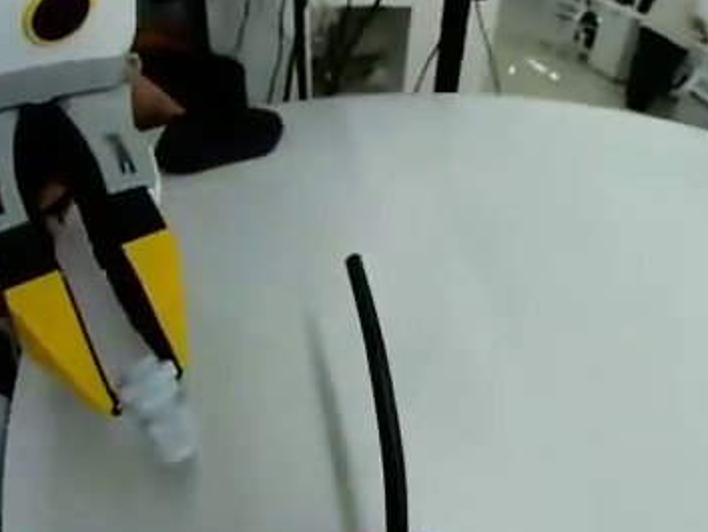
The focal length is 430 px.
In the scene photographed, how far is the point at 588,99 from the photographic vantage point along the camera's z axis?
2.59 m

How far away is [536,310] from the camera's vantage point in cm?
20.3

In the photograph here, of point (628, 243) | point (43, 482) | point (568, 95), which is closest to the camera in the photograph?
point (43, 482)

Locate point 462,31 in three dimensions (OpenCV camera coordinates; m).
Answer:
(0.132, -0.312, 0.481)

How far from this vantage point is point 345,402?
0.17 metres

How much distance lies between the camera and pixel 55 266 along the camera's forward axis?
11.0 centimetres

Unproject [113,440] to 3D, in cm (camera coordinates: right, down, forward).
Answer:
(-10.5, 7.0, 15.0)

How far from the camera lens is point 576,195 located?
28.4 cm

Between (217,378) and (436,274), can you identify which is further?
(436,274)

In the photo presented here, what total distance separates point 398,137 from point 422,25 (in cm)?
148.1

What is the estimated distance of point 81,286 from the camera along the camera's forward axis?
21.4 centimetres

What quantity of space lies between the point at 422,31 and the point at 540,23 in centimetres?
353.5

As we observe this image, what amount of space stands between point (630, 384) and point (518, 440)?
0.240 feet

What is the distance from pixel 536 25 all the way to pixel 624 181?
4.86 m

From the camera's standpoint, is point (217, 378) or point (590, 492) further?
point (217, 378)

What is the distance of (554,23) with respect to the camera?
3.78 meters

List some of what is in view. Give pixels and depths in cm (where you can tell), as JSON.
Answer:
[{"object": "gland", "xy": [159, 410], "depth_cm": 11.2}, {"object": "cable", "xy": [378, 380]}]

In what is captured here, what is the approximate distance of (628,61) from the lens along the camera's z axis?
269.5 cm
